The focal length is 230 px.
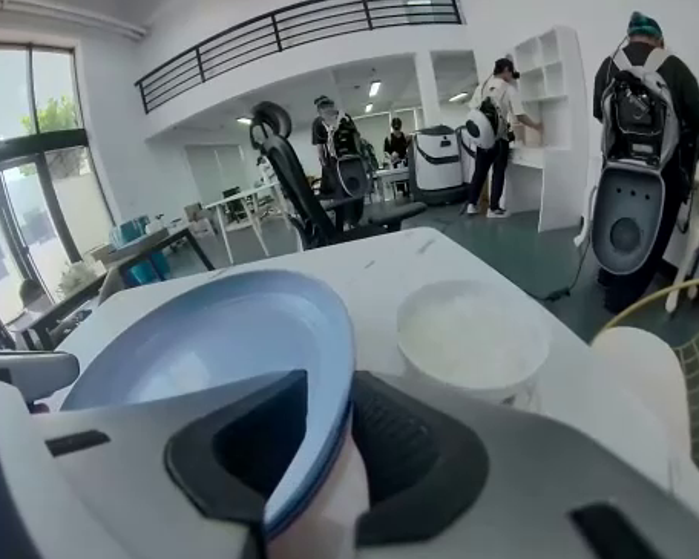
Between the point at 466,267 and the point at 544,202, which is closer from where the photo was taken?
the point at 466,267

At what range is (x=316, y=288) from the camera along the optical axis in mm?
137

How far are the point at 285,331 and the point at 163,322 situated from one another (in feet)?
0.34

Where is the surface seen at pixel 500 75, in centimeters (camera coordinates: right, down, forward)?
(148.6, -189.3, 152.0)

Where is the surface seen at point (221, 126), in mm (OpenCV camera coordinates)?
(-3097, -3727, 4459)

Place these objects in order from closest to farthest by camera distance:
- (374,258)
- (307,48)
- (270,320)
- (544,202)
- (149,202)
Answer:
(270,320), (374,258), (544,202), (307,48), (149,202)

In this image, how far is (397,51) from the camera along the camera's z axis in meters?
2.47

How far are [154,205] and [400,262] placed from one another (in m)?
5.12

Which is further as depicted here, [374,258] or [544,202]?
[544,202]

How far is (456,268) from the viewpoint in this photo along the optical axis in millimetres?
278

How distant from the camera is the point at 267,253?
2.52 meters

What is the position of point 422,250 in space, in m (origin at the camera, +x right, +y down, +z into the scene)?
(0.108, -0.042, 0.336)

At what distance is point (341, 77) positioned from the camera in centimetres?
335.4

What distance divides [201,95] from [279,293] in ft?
15.59

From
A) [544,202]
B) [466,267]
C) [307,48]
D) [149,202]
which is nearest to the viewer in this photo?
[466,267]

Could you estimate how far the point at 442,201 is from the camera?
2.90 meters

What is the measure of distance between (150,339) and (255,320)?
0.293 ft

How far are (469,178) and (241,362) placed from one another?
343.0 centimetres

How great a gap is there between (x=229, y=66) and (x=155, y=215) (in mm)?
3064

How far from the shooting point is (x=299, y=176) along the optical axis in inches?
26.81

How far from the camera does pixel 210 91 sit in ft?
9.04

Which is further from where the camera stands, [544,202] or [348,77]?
[348,77]

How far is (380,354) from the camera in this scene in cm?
18.8
